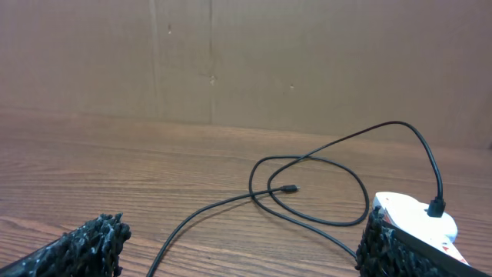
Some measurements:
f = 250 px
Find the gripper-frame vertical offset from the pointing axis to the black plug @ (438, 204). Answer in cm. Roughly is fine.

down by 11

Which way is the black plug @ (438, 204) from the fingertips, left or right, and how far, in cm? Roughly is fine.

right by 21

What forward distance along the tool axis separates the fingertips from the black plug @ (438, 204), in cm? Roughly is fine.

15

